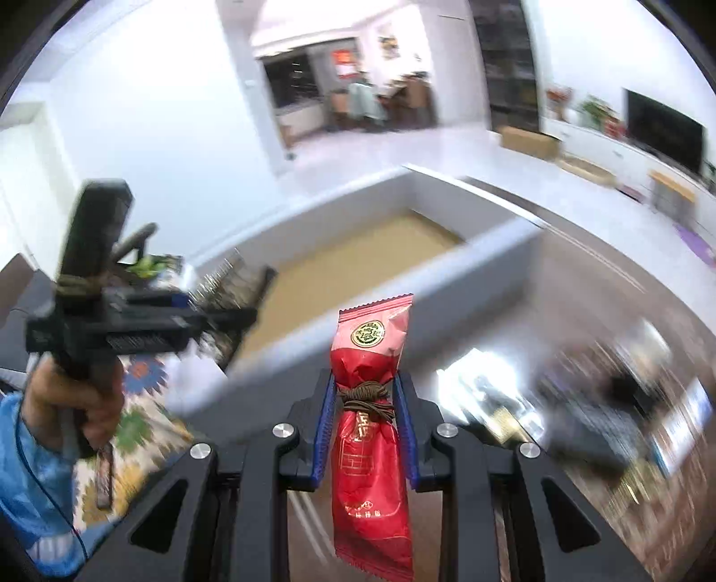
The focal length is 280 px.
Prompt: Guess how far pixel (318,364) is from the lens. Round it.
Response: 25 cm

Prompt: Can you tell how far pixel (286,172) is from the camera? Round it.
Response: 304 cm

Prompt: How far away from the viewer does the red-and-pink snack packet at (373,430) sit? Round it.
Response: 10 cm

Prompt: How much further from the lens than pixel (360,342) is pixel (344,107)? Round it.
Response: 353 cm

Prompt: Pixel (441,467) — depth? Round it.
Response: 7 cm

